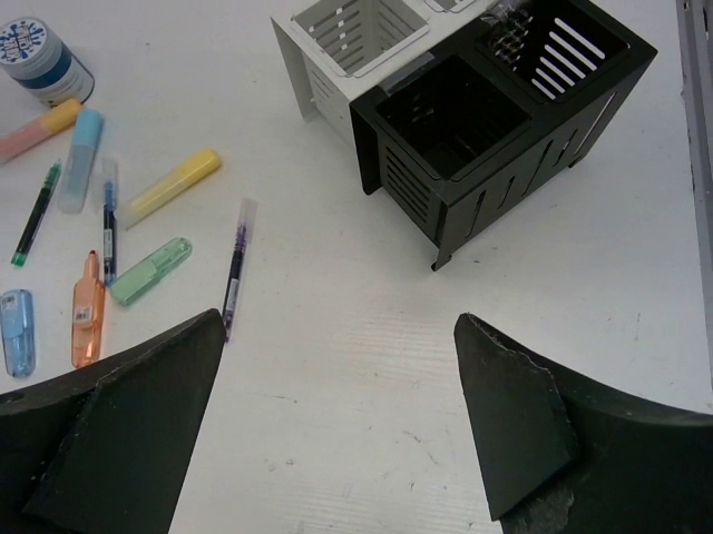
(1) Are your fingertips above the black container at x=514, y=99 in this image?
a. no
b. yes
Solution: a. no
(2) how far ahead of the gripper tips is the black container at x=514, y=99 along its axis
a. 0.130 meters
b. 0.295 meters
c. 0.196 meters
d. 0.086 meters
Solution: c. 0.196 meters
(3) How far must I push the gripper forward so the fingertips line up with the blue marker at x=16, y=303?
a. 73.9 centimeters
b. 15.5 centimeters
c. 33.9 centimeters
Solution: b. 15.5 centimeters
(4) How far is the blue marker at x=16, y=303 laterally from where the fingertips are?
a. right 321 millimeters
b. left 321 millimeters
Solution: b. left 321 millimeters
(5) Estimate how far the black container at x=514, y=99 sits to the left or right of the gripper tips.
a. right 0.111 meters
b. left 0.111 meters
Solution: a. right 0.111 meters
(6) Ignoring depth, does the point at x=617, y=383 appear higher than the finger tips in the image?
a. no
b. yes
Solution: a. no
